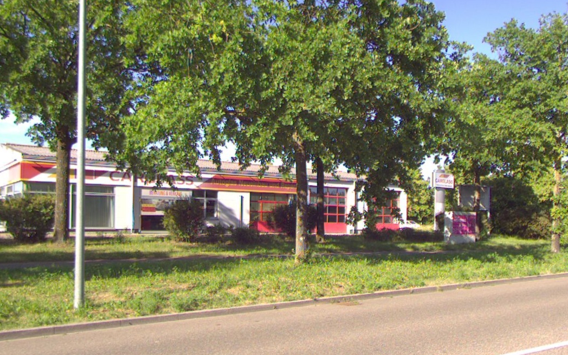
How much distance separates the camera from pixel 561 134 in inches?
844

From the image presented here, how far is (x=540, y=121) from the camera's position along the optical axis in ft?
70.8

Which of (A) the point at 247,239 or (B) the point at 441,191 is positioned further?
(B) the point at 441,191

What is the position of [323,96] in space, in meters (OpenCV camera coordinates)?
(0.83, -1.63, 11.52)

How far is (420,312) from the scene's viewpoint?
9128mm

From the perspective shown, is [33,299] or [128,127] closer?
[33,299]

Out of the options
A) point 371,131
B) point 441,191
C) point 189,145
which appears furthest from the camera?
point 441,191

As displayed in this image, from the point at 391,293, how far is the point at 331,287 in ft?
4.32

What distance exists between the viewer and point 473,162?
3258cm

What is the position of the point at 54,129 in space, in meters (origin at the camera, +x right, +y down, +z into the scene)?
(-8.26, -1.67, 18.87)

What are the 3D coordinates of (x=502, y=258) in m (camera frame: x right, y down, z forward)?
(6.84, 2.48, 17.10)

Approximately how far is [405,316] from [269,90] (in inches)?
217

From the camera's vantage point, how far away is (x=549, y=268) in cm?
1696

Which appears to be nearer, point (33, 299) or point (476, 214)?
point (33, 299)

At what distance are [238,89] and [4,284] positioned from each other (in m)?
6.15

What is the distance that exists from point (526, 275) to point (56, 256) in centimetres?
1411

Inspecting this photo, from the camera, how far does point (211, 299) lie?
9593 mm

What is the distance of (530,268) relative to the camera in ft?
53.5

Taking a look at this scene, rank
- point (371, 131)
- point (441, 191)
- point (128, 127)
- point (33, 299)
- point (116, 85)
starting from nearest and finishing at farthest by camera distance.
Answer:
point (33, 299)
point (128, 127)
point (116, 85)
point (371, 131)
point (441, 191)

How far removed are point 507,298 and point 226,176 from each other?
26.1 metres

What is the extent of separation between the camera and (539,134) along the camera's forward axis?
2056 cm

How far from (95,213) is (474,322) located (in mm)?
26155

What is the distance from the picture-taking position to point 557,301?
10.4 metres
